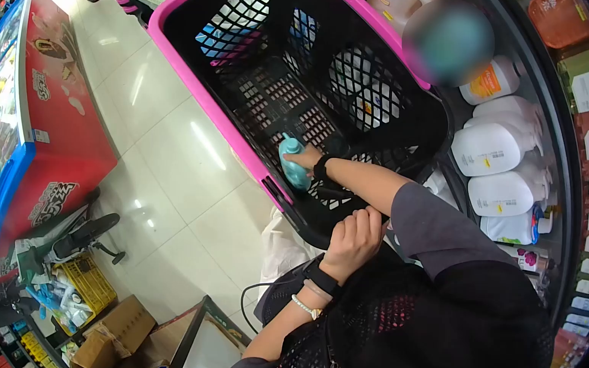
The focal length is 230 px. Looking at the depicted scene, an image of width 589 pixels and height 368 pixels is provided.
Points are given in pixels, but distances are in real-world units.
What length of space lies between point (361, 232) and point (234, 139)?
0.738 ft

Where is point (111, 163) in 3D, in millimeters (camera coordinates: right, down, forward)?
(-1113, -113, 1099)

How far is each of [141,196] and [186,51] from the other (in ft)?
3.51

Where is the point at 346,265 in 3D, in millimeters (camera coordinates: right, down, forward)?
(78, 120, 326)

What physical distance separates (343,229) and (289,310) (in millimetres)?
153

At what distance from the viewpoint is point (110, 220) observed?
3.552ft

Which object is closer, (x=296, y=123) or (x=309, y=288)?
(x=309, y=288)

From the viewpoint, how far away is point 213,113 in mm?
310

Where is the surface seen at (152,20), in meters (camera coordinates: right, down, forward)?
(-0.258, -0.303, 0.292)

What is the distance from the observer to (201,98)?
30.5cm

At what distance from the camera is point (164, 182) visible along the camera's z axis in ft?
3.88

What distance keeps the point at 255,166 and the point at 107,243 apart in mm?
1346

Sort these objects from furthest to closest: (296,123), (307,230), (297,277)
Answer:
(296,123) → (297,277) → (307,230)

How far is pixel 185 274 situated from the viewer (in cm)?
122.6

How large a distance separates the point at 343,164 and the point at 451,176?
1.083 feet

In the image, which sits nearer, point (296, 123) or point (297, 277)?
point (297, 277)

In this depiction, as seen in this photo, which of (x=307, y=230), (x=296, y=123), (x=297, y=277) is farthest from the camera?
(x=296, y=123)

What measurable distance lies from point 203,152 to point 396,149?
3.237 feet

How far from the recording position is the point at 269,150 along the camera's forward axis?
77.1cm

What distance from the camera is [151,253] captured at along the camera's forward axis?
3.893 ft

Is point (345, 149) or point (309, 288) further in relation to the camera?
point (345, 149)

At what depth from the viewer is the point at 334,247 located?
12.74 inches

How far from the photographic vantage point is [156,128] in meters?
1.14
